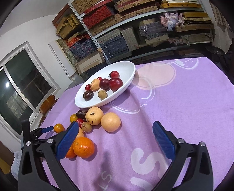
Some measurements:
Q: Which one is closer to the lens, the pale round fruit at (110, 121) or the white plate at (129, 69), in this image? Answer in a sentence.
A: That's the pale round fruit.
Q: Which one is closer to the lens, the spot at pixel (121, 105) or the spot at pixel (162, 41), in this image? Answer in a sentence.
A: That's the spot at pixel (121, 105).
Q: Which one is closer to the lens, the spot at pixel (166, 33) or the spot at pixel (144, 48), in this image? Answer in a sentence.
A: That's the spot at pixel (166, 33).
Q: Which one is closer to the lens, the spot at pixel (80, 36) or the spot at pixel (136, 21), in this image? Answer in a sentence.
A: That's the spot at pixel (136, 21).
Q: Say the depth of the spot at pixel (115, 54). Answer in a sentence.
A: It's roughly 1349 millimeters from the lens.
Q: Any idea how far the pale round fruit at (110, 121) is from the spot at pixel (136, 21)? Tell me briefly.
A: approx 1407 millimeters
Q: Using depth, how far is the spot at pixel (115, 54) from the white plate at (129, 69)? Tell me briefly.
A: Approximately 1192 millimeters.
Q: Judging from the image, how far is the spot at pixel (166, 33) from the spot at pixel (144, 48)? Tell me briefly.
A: ~425 millimeters
